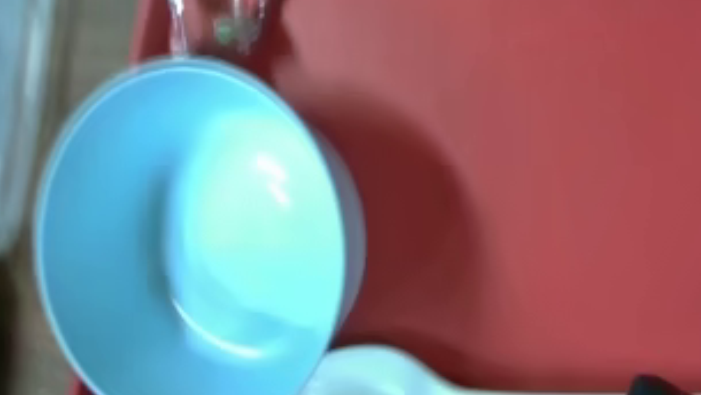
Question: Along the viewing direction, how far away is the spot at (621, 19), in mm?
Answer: 229

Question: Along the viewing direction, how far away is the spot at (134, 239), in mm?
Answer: 284

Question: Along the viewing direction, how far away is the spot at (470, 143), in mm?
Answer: 247

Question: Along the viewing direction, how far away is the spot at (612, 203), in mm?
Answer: 232

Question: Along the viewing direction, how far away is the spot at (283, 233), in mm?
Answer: 271

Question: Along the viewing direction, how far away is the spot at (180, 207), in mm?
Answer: 287

